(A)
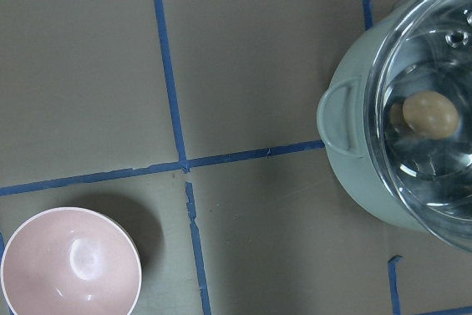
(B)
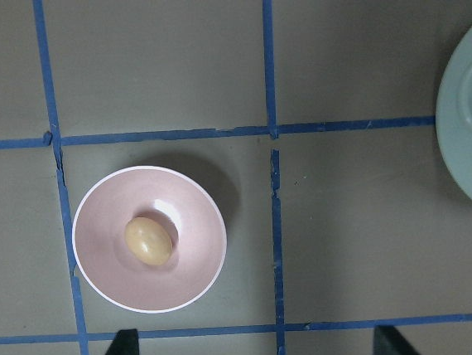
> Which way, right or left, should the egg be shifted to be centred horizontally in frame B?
Right.
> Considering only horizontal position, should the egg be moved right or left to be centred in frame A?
Left.
